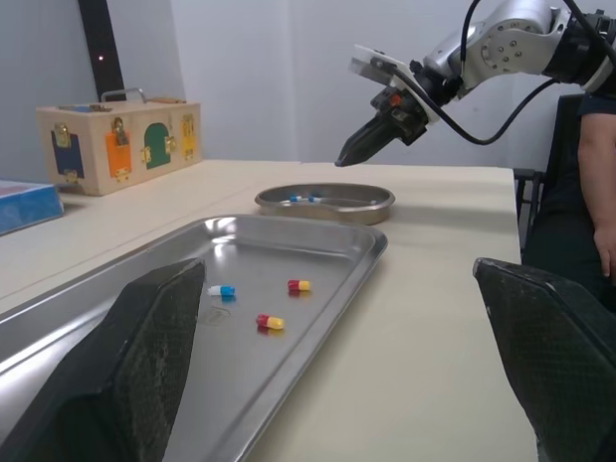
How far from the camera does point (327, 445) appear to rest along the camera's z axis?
0.18m

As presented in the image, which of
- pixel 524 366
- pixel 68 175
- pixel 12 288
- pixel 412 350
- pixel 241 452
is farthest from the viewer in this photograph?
pixel 68 175

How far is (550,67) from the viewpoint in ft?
1.21

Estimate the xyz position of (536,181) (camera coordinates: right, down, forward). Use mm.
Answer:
(624, -136, 1061)

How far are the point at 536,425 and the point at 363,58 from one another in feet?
1.29

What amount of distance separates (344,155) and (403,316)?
227mm

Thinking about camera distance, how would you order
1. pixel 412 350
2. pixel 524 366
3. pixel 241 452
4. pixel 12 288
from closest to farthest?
pixel 524 366
pixel 241 452
pixel 412 350
pixel 12 288

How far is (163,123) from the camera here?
73.9 centimetres

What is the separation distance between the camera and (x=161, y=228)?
0.49 meters

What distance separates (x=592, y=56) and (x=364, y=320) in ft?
1.04

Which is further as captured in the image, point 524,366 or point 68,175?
point 68,175

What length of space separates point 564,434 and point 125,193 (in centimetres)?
69.0

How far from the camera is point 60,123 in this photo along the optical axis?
597mm

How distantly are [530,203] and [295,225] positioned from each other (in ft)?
3.02

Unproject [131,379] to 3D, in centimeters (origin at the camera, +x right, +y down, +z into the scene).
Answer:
(-2.7, 2.3, 5.9)

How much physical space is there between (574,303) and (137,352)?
7.4 centimetres

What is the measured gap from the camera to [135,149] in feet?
2.26

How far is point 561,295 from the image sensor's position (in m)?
0.07

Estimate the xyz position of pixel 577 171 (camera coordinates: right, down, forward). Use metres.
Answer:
(0.669, -0.148, 0.963)

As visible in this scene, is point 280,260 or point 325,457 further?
point 280,260

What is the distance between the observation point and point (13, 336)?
260mm

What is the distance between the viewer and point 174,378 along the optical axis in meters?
0.08

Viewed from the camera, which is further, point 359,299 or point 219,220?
point 219,220
